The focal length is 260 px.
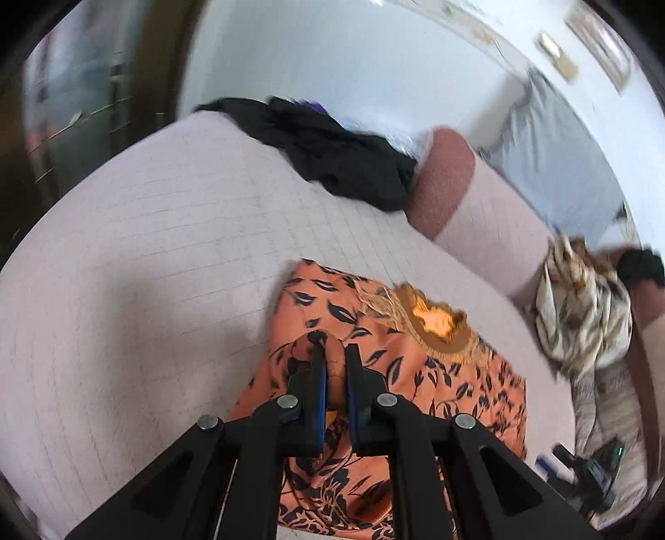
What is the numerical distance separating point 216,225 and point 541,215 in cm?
83.8

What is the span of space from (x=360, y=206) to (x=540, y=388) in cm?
60.5

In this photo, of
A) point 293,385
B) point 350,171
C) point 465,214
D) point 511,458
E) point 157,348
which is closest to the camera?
point 511,458

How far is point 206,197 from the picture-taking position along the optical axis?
1.015ft

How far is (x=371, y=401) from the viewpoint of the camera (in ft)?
0.262

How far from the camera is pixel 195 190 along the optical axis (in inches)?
12.10

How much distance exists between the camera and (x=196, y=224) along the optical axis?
0.280 metres

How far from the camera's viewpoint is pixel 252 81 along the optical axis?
606 millimetres

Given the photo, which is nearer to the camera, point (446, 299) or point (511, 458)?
point (511, 458)

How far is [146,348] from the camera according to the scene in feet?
0.600

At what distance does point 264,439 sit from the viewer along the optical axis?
6.1cm

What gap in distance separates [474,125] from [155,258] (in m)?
0.831

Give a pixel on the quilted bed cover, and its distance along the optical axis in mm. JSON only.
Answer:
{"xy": [145, 249], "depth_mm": 232}

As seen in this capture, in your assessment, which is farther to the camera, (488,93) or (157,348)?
(488,93)

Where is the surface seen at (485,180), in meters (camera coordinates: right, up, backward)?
(0.365, 0.247, -0.494)

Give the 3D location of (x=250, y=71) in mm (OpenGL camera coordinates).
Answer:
(-266, 689, -578)

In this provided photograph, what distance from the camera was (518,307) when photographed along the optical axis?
578mm

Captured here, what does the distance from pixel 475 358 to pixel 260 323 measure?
34.0 centimetres
